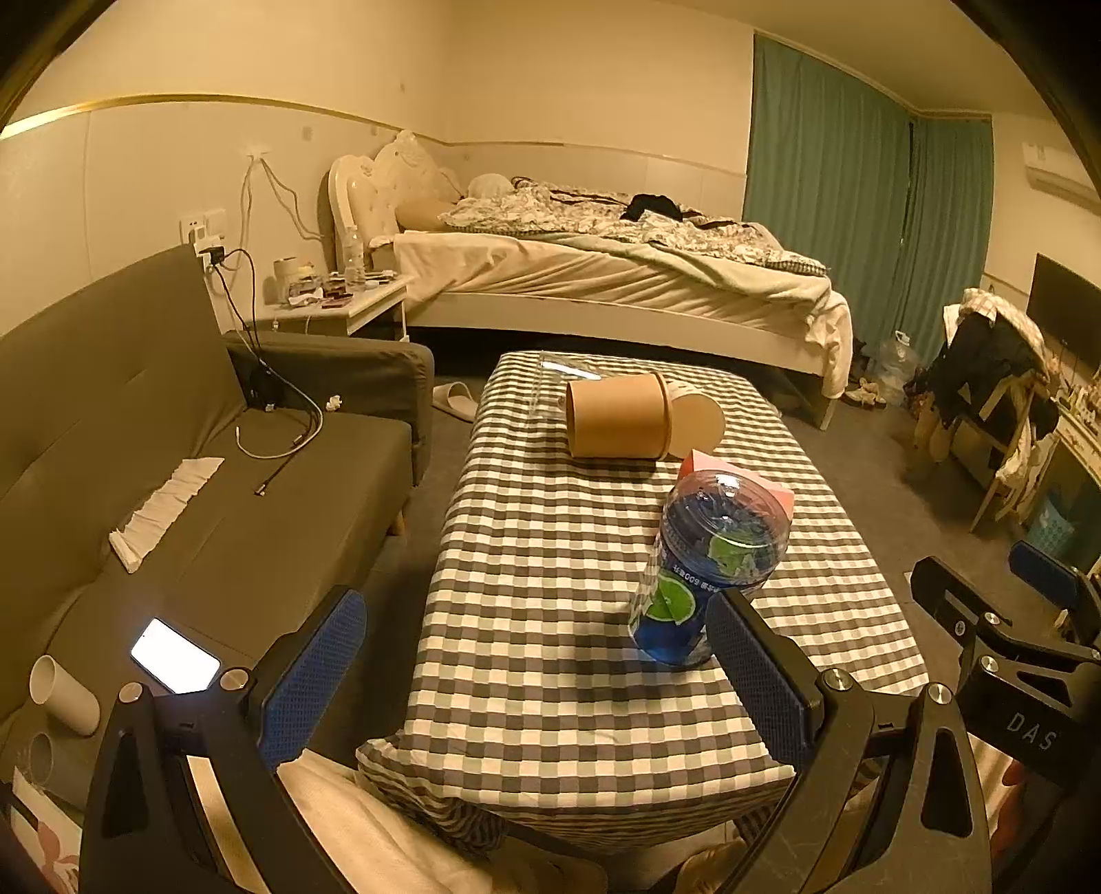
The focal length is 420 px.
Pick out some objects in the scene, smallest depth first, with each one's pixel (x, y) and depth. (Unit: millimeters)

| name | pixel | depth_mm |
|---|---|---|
| clear plastic container | [719, 530] | 194 |
| pink paper | [696, 460] | 316 |
| brown paper cup | [625, 417] | 366 |
| brown paper cup | [698, 421] | 401 |
| clear plastic container | [555, 371] | 572 |
| white nightstand | [366, 306] | 1058 |
| clear plastic container | [354, 274] | 1075 |
| white cloth | [798, 307] | 1316 |
| white bed | [479, 280] | 1432 |
| white slipper | [455, 399] | 1516 |

